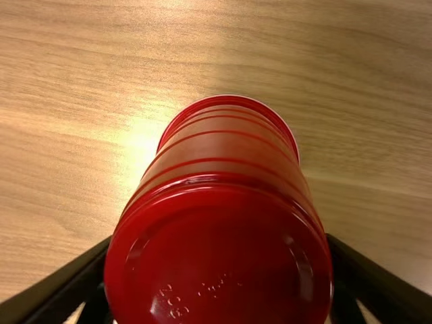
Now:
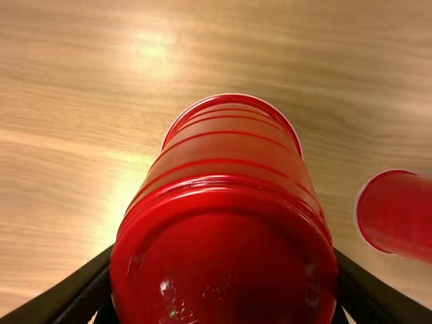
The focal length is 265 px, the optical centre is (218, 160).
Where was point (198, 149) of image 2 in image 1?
moved
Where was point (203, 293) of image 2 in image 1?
moved
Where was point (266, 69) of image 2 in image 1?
out of view
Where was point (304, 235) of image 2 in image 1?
on the gripper
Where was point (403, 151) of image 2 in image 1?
out of view
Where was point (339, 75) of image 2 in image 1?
out of view
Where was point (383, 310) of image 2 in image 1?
on the gripper
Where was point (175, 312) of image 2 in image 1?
moved
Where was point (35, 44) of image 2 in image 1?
out of view
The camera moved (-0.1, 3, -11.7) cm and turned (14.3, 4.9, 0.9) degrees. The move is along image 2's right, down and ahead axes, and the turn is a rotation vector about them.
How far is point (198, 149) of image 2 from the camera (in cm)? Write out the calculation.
Same point in image 1: it moved, so can't triangulate
Depth by eye: about 8.3 cm
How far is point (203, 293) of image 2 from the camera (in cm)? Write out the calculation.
Same point in image 1: it moved, so can't triangulate
Depth by eye: about 7.2 cm
